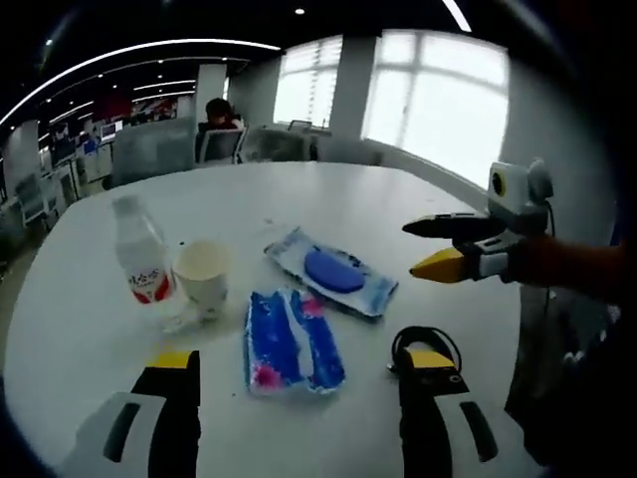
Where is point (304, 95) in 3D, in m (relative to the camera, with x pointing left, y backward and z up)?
(0.096, -2.940, 2.758)

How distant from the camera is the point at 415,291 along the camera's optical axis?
0.336 m

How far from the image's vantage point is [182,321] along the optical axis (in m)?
0.234

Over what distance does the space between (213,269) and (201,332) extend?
0.089 metres

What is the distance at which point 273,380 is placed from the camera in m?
0.185

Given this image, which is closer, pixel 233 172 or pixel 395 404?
pixel 395 404

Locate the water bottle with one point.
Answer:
(141,261)

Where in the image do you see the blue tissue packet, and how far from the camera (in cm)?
(291, 341), 21.8 cm

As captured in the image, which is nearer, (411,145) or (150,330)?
(150,330)

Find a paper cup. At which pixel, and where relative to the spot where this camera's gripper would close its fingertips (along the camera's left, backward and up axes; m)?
(202,275), offset (0.111, -0.080, 0.027)

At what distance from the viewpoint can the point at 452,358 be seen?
22.6cm

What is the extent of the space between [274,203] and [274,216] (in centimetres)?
7.4

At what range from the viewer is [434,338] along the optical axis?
0.834ft

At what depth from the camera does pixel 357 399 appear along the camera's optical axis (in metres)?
0.186

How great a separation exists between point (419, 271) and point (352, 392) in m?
0.149

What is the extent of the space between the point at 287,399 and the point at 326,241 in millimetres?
307

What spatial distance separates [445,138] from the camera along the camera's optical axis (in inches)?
63.55

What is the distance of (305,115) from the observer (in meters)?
3.111

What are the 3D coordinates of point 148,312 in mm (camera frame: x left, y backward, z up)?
(231, -230, -85)

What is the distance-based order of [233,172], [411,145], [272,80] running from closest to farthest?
[233,172]
[411,145]
[272,80]
